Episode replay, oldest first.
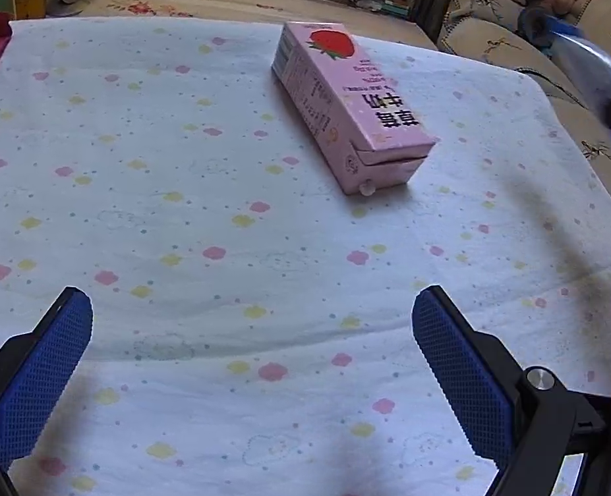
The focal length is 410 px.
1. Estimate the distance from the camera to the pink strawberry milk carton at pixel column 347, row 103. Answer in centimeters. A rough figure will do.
The pink strawberry milk carton at pixel column 347, row 103 appears at a camera distance of 21 cm.
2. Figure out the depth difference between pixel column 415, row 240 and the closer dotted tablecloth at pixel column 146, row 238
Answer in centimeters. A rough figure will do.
The distance from the camera to pixel column 415, row 240 exceeds that to the dotted tablecloth at pixel column 146, row 238 by 5 cm.
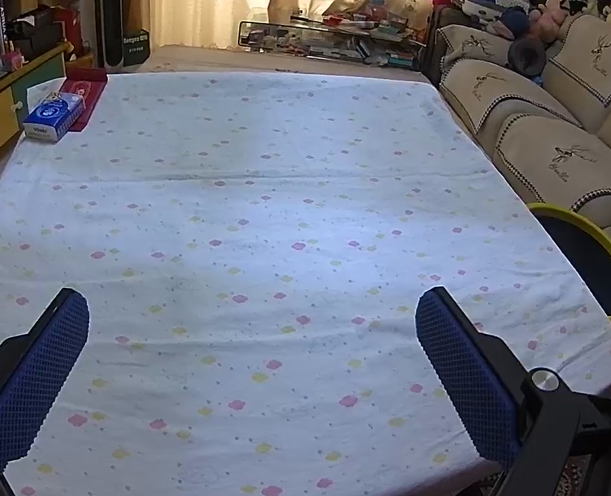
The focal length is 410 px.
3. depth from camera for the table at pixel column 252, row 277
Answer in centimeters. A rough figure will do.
Relative to the camera, the table at pixel column 252, row 277 sits at a depth of 31 cm.
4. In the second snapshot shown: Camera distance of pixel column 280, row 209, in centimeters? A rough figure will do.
Relative to the camera, pixel column 280, row 209 sits at a depth of 38 cm.
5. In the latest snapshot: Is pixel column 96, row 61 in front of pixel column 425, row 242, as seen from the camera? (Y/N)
N.
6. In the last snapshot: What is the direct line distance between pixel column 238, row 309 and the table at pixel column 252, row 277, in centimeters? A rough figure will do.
From pixel column 238, row 309 to the table at pixel column 252, row 277 it is 3 cm.
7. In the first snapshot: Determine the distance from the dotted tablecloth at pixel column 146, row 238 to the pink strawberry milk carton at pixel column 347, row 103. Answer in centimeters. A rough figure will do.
Taking depth into account, the dotted tablecloth at pixel column 146, row 238 and the pink strawberry milk carton at pixel column 347, row 103 are 13 cm apart.
